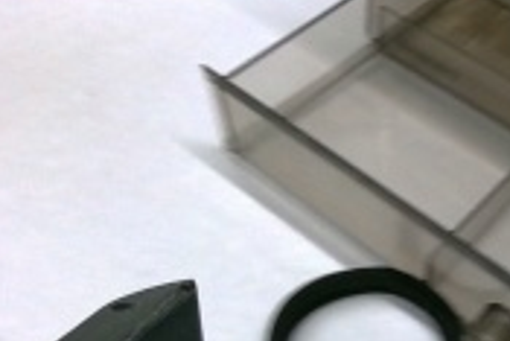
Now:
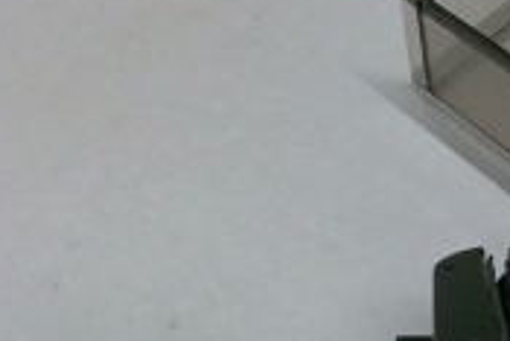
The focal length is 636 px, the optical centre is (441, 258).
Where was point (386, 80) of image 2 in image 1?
[200, 145]
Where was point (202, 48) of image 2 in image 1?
[38, 116]
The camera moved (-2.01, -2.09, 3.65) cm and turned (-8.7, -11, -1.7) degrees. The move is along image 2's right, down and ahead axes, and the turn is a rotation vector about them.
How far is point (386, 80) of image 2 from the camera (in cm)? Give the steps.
Same point in image 1: (200, 145)
Lens distortion: small
Without the rotation = (200, 145) rotated by (8.7, 11, 1.7) degrees = (330, 45)
Parallax in x = 330 - 386 = -56 px
Pixels from centre = 330 - 441 = -111 px
Depth = (focal length * move right - pixels from centre * move ahead) / parallax = (636 * (-2.01) - (-111) * 3.65) / (-56) = (-1278.36 - (-405.15)) / (-56) = -873.21 / (-56) = 15.6 cm
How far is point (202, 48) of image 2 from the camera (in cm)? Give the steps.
Same point in image 1: (38, 116)
Lens distortion: small
Without the rotation = (38, 116) rotated by (8.7, 11, 1.7) degrees = (184, 19)
Parallax in y = 19 - 48 = -29 px
Pixels from centre = 19 - 258 = -239 px
Depth = (focal length * move down - pixels from centre * move ahead) / parallax = (636 * (-2.09) - (-239) * 3.65) / (-29) = (-1329.24 - (-872.35)) / (-29) = -456.89 / (-29) = 15.8 cm
